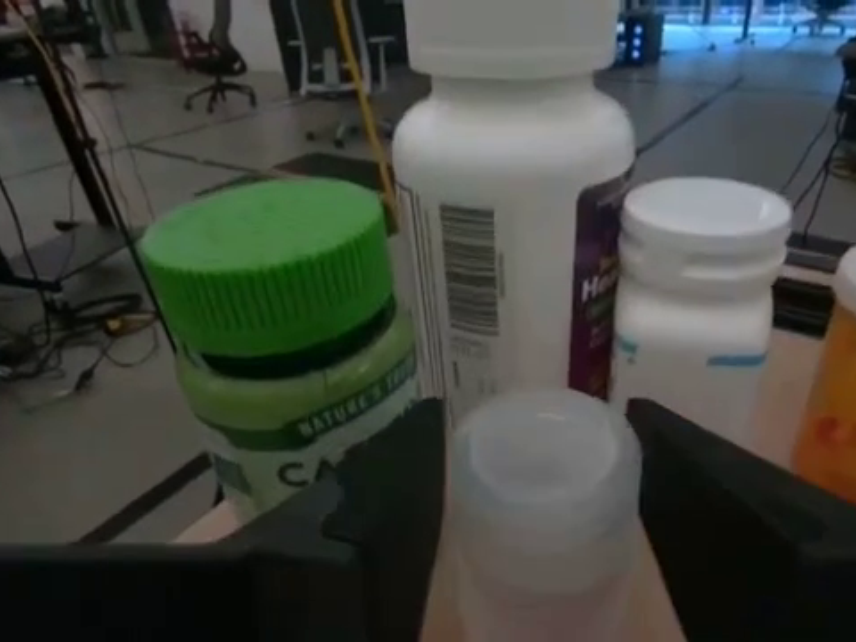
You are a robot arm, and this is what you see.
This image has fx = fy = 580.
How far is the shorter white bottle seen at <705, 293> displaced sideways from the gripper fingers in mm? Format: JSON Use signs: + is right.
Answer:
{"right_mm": 41}
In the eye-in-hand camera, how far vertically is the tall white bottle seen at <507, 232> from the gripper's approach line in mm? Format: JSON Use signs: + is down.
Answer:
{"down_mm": -30}
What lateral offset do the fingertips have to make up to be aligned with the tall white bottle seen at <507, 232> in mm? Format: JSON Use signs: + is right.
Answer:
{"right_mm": -5}
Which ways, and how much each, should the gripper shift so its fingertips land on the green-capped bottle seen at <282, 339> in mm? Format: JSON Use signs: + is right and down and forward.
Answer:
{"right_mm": -45, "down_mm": -19, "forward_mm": -4}
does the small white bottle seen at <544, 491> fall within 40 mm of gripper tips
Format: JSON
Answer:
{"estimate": true}
